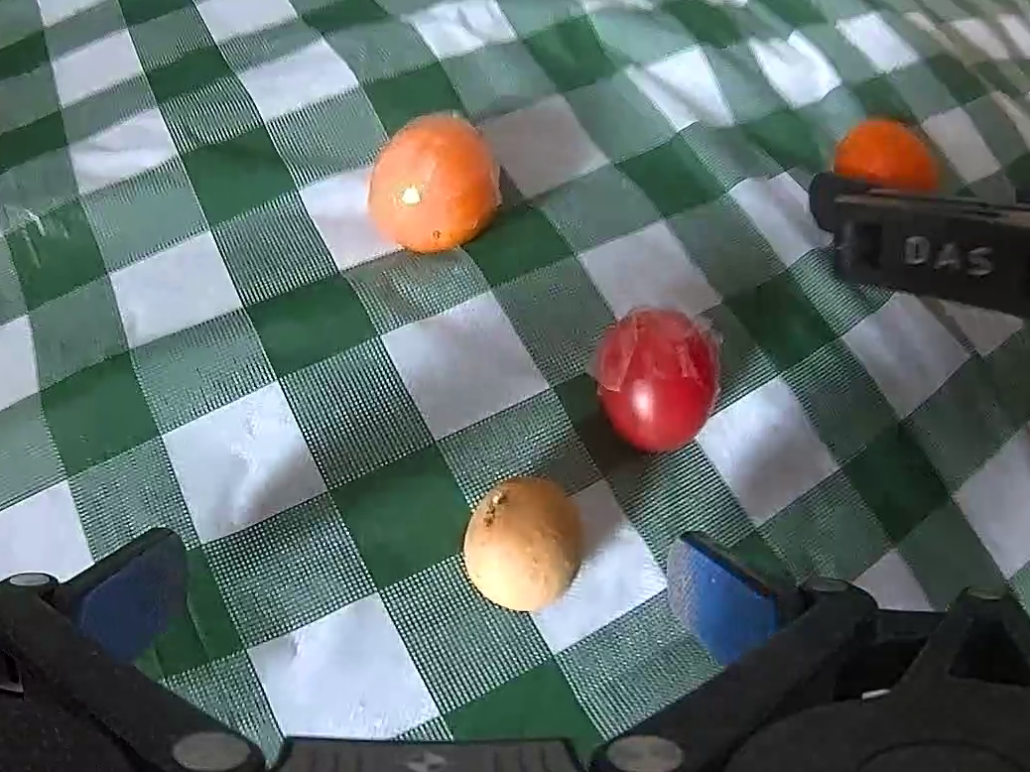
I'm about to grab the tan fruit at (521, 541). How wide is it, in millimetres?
My estimate is 26 mm.

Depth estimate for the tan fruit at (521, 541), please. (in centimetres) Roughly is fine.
Somewhere near 15 cm.

